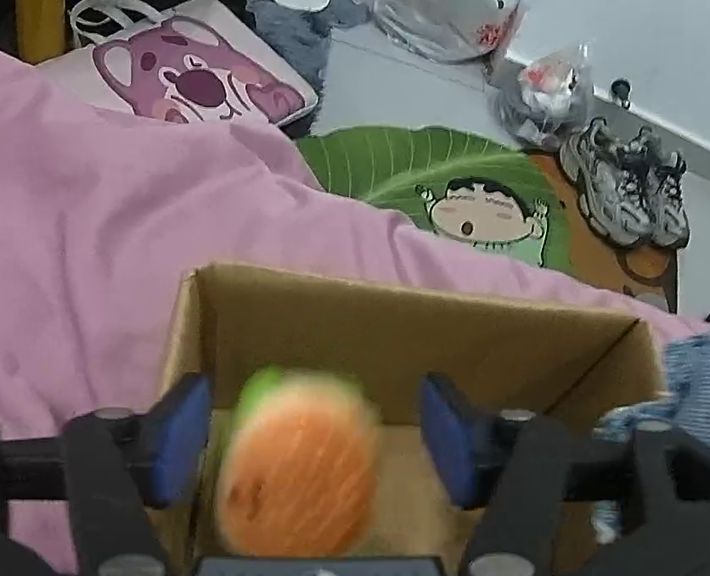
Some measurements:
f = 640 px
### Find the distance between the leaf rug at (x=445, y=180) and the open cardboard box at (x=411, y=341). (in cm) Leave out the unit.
87.0

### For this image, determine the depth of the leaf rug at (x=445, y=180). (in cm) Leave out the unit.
105.3

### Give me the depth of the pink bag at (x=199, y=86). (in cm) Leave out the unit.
87.1

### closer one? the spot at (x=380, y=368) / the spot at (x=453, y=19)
spot at (x=380, y=368)

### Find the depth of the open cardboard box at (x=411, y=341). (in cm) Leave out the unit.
21.7

